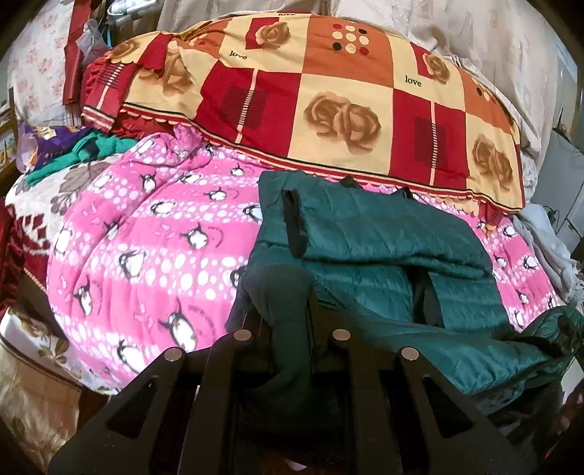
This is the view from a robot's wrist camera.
The green jacket at [394, 234] or the surface at [253, 429], farther from camera? Reply in plain English.
Of the green jacket at [394, 234] and the surface at [253, 429], the camera is farther from the green jacket at [394, 234].
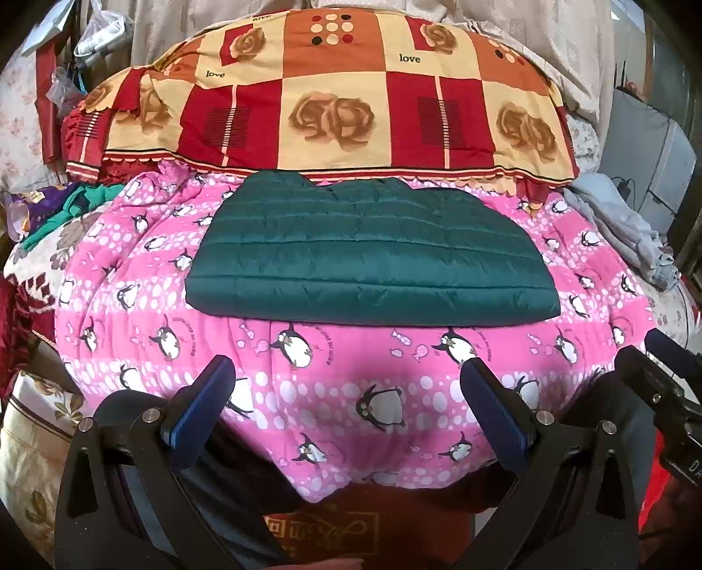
The surface at [476, 147] or the dark green quilted jacket at [368, 254], farther from camera? Reply in plain English.
Of the surface at [476, 147] and the dark green quilted jacket at [368, 254], the camera is farther from the surface at [476, 147].
